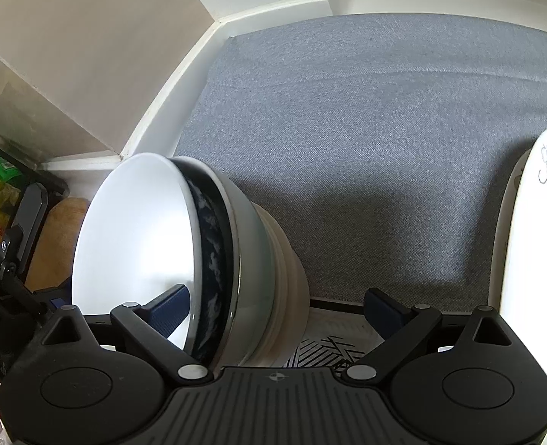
| depth reading for the grey mat @ (357, 126) | 19.4 centimeters |
| the white ledge @ (174, 92) depth | 26.8 centimeters |
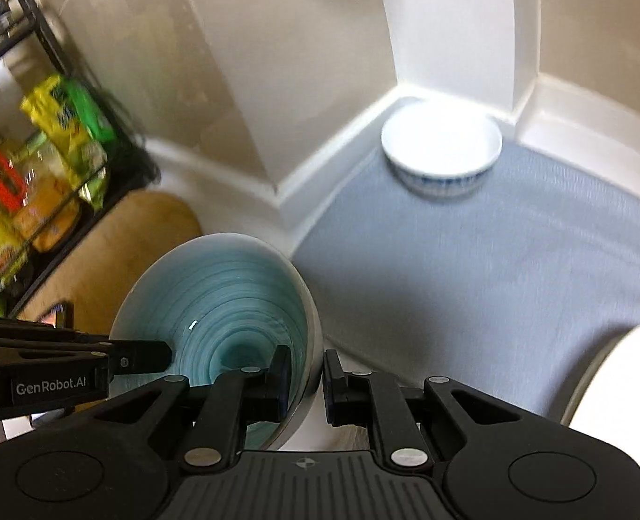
| depth reading for the teal bowl @ (221, 300) | 17.1 centimeters |
| pixel (275, 90) depth | 27.0 centimeters |
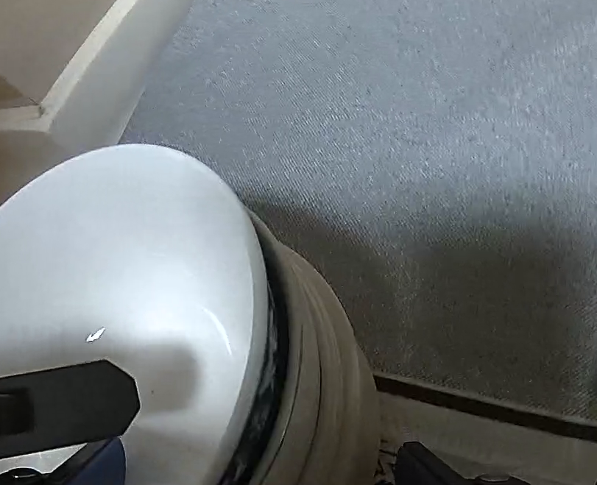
| depth reading for the big white bowl @ (99, 303) | 15.8 centimeters |
| the gray carpet @ (489, 119) depth | 20.1 centimeters |
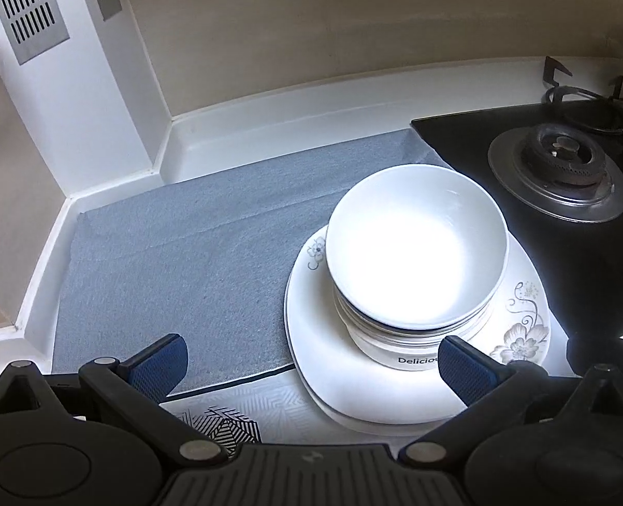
| depth reading for the grey mat @ (182, 256) | 42.2 centimeters |
| pixel (431, 192) depth | 25.7 centimeters |
